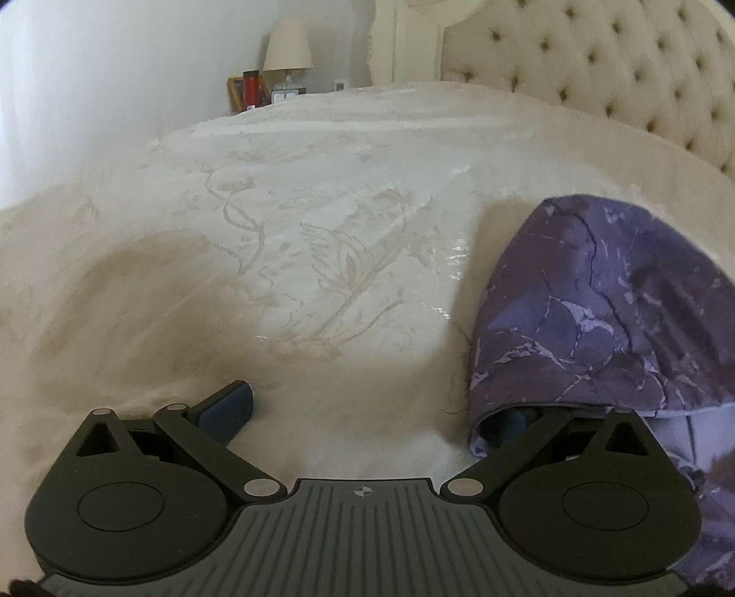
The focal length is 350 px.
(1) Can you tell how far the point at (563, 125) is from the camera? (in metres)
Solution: 0.635
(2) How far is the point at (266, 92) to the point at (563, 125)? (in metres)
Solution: 1.019
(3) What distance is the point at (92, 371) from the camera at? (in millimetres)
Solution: 118
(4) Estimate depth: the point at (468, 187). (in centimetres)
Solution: 30.8
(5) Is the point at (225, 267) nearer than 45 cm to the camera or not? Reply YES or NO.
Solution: YES.
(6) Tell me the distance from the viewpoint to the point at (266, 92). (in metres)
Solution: 1.099
